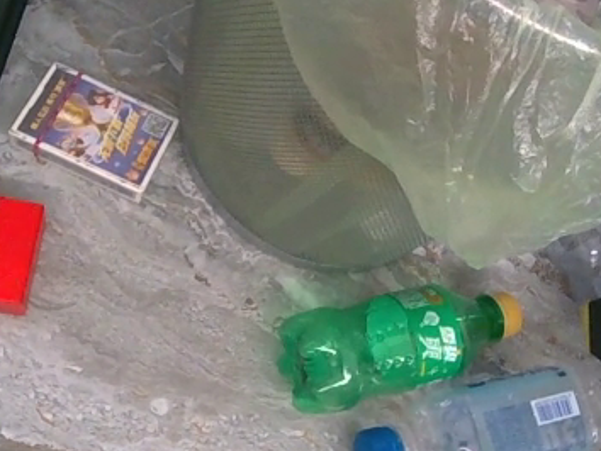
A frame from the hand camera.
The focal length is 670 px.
| measured depth of the surface at (416, 112) (millimeters) | 202 |
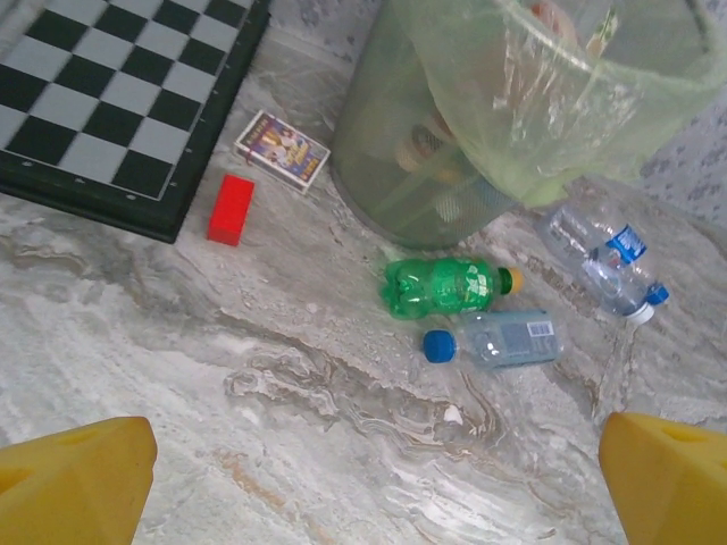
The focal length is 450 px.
| measured depth of the surface at (91, 97) (millimeters) | 395 |
